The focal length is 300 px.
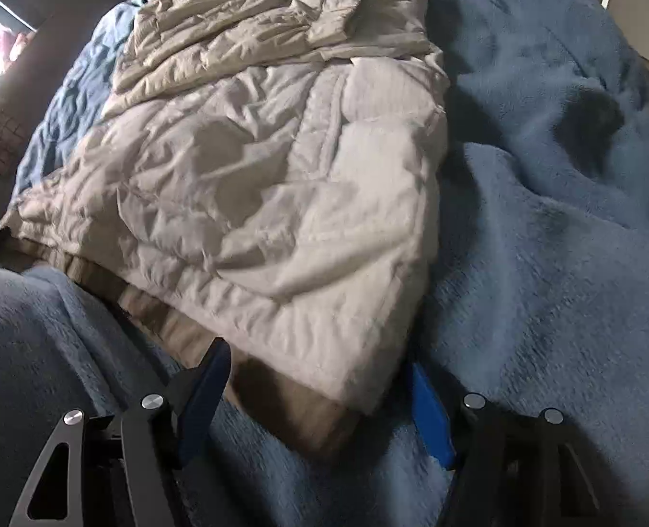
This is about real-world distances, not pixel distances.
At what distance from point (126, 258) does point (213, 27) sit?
13.57 inches

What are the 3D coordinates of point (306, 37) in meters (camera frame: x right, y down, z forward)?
(-0.018, -0.256, 0.261)

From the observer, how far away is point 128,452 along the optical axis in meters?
0.046

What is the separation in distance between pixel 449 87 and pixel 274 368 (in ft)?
0.953

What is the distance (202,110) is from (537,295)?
0.312 m

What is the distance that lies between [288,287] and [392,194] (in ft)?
0.232

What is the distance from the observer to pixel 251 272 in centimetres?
16.2

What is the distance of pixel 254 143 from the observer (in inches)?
8.75

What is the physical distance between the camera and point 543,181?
0.570 feet

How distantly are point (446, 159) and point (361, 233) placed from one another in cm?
8.9

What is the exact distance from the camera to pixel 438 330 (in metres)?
0.129

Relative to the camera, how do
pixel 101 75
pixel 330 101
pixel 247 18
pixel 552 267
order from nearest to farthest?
pixel 552 267 < pixel 330 101 < pixel 247 18 < pixel 101 75

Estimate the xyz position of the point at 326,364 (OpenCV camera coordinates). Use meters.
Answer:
(0.001, 0.043, 0.120)

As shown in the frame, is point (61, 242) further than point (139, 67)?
No

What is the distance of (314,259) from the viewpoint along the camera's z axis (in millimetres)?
148

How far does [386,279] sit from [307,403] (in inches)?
2.54

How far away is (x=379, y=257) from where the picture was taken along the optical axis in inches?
5.32

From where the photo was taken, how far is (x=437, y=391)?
0.082 metres

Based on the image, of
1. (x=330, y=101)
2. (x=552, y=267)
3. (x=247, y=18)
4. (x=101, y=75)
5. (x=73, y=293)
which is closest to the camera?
(x=552, y=267)

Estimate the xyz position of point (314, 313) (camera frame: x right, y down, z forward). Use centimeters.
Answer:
(-0.4, 2.3, 13.7)

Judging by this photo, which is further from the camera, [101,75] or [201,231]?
[101,75]

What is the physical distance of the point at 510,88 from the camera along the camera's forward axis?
21.4 centimetres
